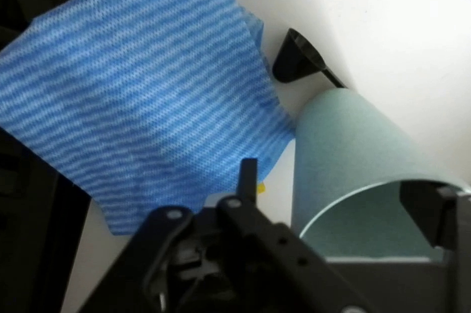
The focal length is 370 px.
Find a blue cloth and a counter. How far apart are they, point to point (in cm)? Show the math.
Blue cloth: pixel (141, 83), depth ≈ 19.4 cm
Counter: pixel (416, 78), depth ≈ 27.4 cm
Gap across the image ≈ 17.9 cm
Depth gap = 27.4 - 19.4 = 8.0 cm
Straight-line distance = √(gap across the image² + depth gap²) = √(17.9² + 8.0²) = 19.6 cm
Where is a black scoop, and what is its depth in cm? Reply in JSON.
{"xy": [295, 61], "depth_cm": 25.0}
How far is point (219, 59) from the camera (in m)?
0.23
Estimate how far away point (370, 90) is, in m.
0.27
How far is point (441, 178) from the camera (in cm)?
13.6
